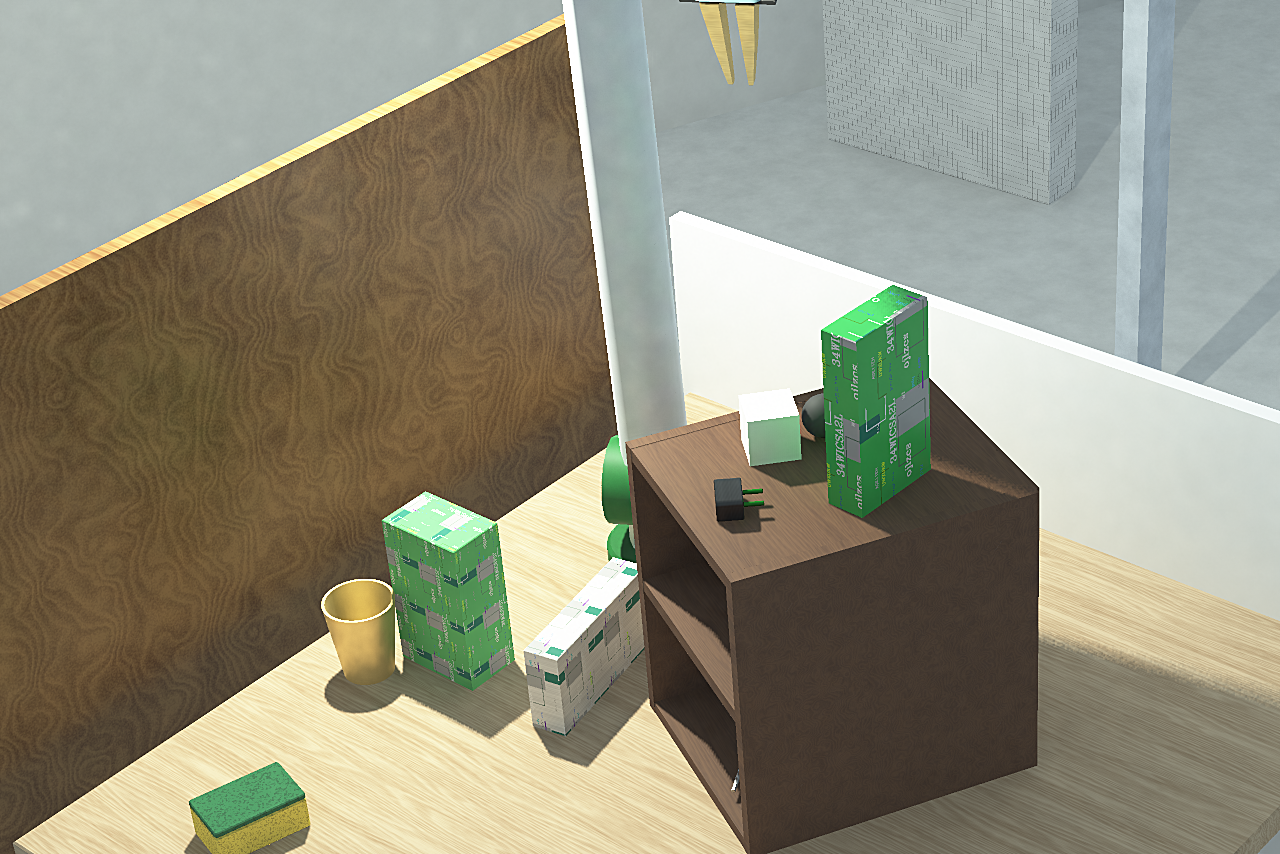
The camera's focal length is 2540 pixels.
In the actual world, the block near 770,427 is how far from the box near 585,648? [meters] About 0.33 m.
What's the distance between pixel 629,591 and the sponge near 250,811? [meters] They're about 0.43 m apart.
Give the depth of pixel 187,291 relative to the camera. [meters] Looks like 2.42 m.
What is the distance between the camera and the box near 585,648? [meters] That's 2.43 m.
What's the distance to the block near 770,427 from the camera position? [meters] Depth: 2.24 m.
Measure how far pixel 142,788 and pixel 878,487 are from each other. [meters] ~0.78 m
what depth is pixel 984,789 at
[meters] Maybe 2.33 m.
